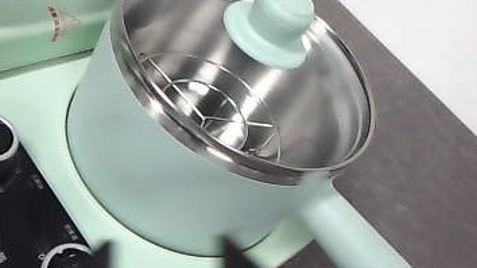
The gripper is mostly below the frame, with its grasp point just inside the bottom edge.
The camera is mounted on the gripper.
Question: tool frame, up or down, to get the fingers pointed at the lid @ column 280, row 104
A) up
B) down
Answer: B)

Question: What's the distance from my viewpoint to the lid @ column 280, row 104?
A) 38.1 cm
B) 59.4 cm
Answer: A)

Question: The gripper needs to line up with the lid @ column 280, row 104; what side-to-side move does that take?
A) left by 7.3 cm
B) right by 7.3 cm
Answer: B)

